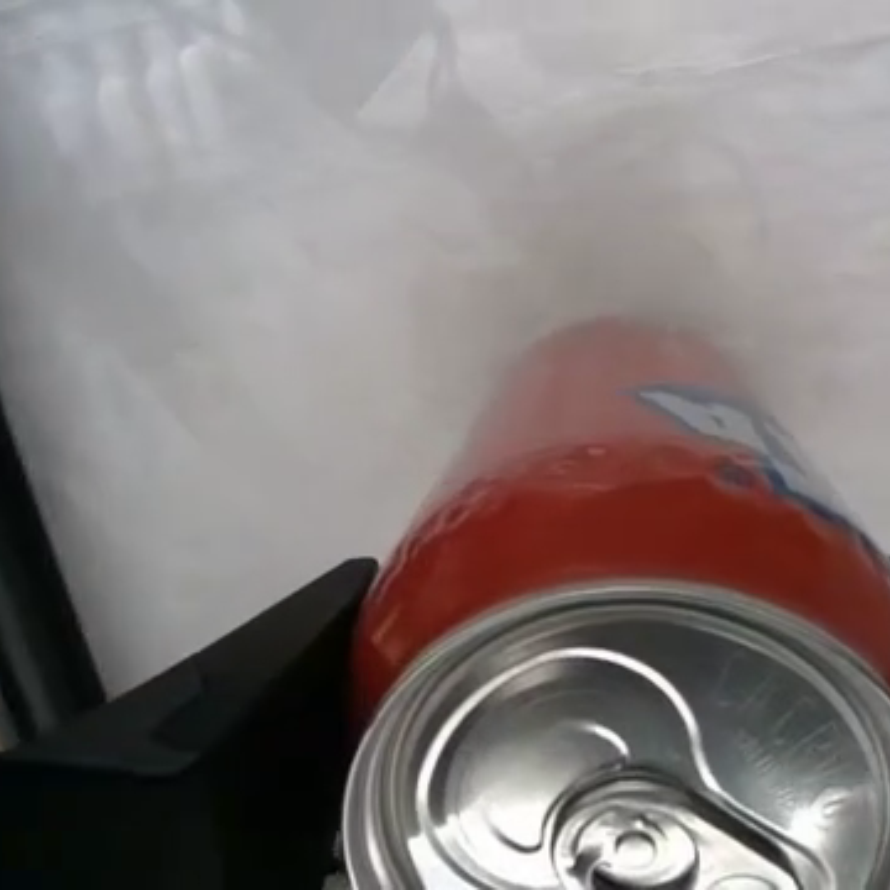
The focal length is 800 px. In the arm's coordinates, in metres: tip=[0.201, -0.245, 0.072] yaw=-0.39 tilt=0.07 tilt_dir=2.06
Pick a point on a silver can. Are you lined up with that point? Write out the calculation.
Silver can: at (641, 740)
Where the gripper would land: (598, 592)
Error right in the picture ≈ 0.003 m
Error up in the picture ≈ 0.007 m (as if seen from straight overhead; perspective puts the point's pixel below the landing spot)
Picture right, in the arm's axes = (cos(yaw), sin(yaw)) = (cos(-0.39), sin(-0.39)) = (0.925, -0.380)
Picture up, in the arm's axes = (-sin(yaw), cos(yaw)) = (0.380, 0.925)
Move = error right · picture right + error up · picture up = 0.003 · (0.925, -0.380) + 0.007 · (0.380, 0.925) = (0.005, 0.005) m
Goal = tip + move = (0.201, -0.245) + (0.005, 0.005) = (0.206, -0.240) m
Length of the move = √(0.005² + 0.005²) = 0.007 m
Lined up (within 0.02 m)? 0.007 < 0.02, so yes
